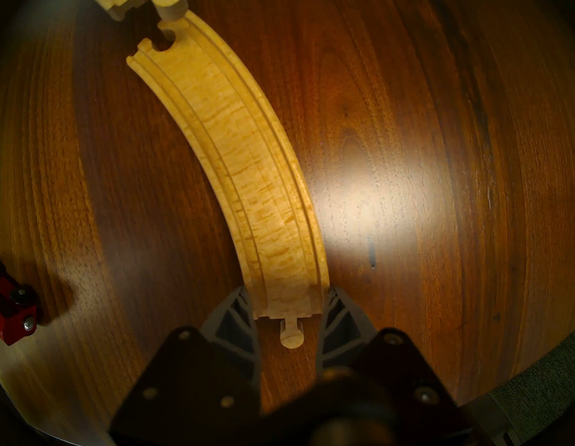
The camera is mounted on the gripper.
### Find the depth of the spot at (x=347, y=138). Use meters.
I'd estimate 0.114 meters.

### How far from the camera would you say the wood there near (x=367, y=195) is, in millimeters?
117 millimeters or so.

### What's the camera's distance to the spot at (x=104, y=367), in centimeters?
Depth: 12.6 centimeters.

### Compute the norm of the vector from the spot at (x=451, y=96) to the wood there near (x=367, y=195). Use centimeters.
I get 7.3 centimeters.

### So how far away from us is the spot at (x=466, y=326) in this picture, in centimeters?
About 12.6 centimeters from the camera.

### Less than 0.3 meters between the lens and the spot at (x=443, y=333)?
yes

